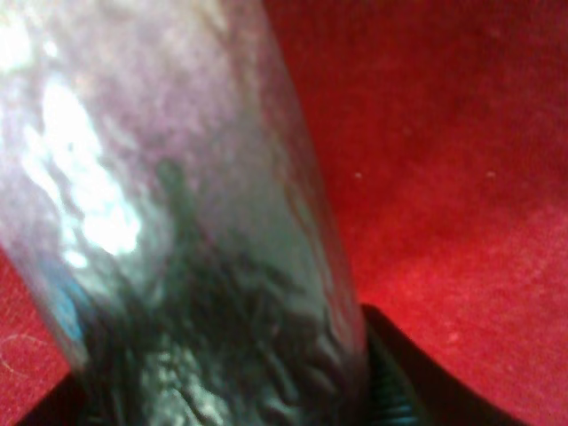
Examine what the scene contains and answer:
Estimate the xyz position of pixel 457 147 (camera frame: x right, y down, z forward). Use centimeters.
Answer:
(4.1, -1.9, 13.3)

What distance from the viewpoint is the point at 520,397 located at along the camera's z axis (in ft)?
0.689

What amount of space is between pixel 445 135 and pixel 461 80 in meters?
0.014

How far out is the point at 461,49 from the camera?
11.8cm

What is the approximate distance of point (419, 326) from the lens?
0.565 ft

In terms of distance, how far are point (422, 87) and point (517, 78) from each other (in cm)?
2.3

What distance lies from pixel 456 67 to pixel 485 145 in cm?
2.4

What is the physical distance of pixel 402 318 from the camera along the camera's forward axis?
0.168 meters

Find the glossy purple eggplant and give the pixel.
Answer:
[177,222]

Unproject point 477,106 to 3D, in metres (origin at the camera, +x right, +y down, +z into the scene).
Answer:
(0.044, -0.027, 0.127)

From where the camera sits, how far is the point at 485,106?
0.128 metres

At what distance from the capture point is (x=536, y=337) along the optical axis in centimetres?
18.8

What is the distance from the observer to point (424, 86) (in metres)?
0.122

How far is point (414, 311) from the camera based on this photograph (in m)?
0.168

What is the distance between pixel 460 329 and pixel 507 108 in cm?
7.8
